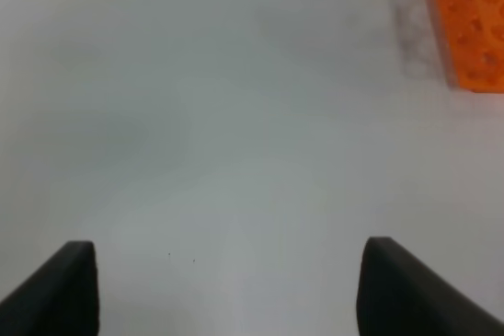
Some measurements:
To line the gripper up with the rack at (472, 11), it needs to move 0.21 m to the right.
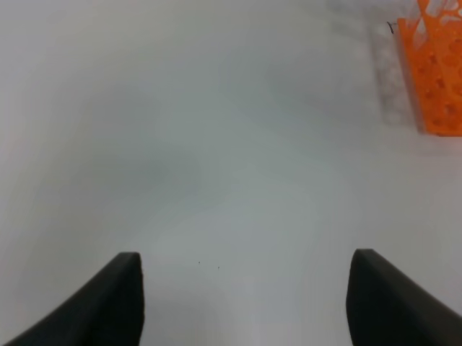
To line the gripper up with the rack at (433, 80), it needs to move 0.20 m to the right.
